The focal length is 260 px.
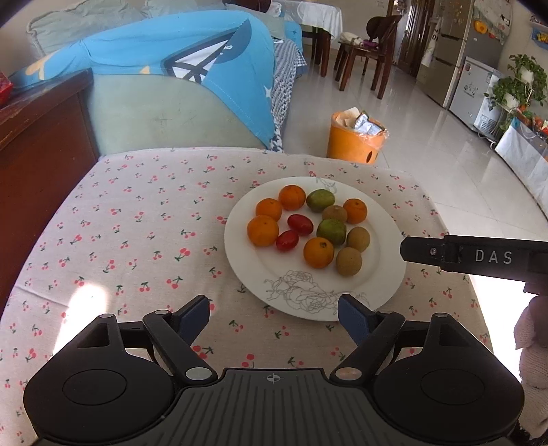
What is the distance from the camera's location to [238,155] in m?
0.39

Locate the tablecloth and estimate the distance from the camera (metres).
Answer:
(136, 223), 0.285 metres

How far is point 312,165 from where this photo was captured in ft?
1.27

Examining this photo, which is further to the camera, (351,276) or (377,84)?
(377,84)

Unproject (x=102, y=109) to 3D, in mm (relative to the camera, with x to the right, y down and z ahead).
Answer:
(-298, -221, 326)

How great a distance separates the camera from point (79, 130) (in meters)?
0.31

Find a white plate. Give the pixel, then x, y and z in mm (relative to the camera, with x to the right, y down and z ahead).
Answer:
(383, 274), at (115, 39, 251)

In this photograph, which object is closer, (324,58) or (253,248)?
(253,248)

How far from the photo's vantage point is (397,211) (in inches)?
13.30

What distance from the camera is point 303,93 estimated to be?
1.66m

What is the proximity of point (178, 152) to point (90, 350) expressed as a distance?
381mm

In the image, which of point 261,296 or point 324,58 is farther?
point 324,58

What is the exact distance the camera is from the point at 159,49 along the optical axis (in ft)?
0.86

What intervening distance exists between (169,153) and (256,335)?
0.32 metres

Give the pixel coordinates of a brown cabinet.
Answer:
[37, 154]

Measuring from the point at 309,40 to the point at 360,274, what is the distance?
3842mm

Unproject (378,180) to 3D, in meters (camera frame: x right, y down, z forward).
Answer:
(0.168, -0.093, 0.384)

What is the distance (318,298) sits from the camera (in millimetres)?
231

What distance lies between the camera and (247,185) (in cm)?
34.9

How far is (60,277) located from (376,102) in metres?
2.23
